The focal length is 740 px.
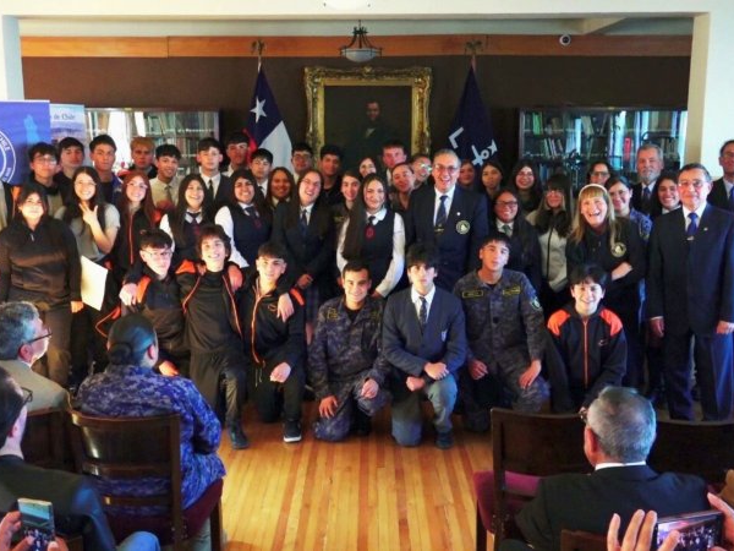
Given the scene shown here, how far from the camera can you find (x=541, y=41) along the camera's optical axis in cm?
799

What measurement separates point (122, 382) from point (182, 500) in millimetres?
452

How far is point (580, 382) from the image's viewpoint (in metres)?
3.88

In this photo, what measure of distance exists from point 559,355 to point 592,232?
89 centimetres

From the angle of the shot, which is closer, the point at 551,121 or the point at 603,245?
the point at 603,245

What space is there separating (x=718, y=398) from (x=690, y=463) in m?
1.95

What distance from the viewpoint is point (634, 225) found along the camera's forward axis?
433 cm

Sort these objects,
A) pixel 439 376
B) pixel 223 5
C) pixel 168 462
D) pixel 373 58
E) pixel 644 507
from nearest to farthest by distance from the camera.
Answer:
pixel 644 507
pixel 168 462
pixel 439 376
pixel 223 5
pixel 373 58

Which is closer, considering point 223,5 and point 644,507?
point 644,507

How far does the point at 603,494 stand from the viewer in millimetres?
1724

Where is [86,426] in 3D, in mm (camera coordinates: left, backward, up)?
(849, -2236, -457)

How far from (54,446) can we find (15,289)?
7.42 ft

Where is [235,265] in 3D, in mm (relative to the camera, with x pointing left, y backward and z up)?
(742, -4185, 59)

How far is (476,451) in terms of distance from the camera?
4.00 metres

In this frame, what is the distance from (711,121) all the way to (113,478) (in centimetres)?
448

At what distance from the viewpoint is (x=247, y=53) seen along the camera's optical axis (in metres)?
7.96

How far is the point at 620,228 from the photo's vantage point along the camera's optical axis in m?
4.33

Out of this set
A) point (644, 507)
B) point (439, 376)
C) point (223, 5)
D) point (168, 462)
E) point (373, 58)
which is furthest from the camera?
point (373, 58)

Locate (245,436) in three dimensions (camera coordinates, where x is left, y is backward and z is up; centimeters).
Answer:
(67, -411, -89)

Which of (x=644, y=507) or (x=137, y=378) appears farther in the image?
(x=137, y=378)

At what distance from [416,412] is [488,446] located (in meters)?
0.44

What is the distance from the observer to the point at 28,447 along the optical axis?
219 centimetres

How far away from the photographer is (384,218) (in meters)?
4.54
